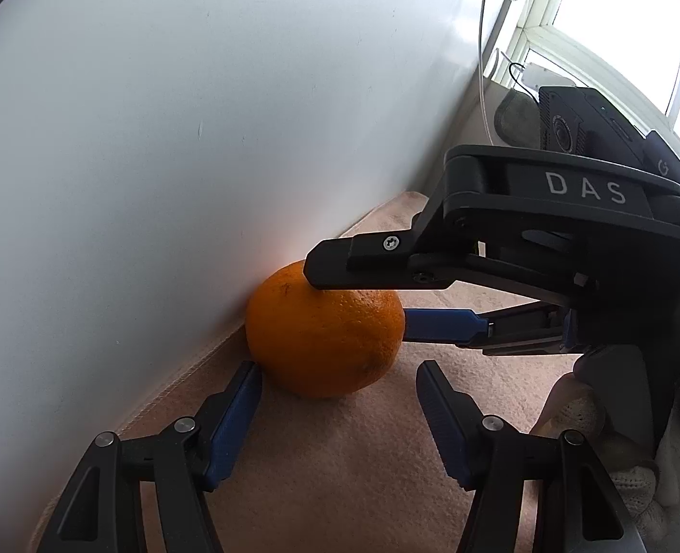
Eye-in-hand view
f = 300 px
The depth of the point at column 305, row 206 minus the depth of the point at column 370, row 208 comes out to -11.3 cm.
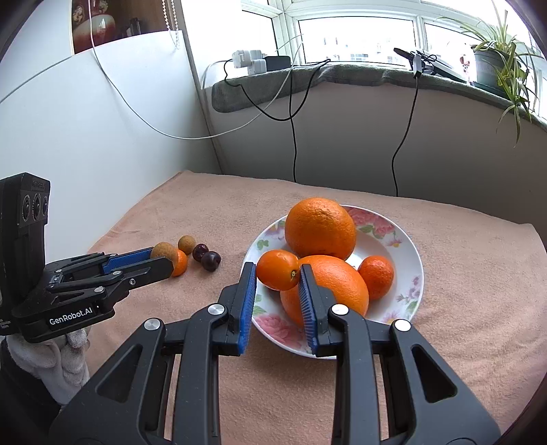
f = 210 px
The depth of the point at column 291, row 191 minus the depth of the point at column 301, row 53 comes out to -57.7 cm.
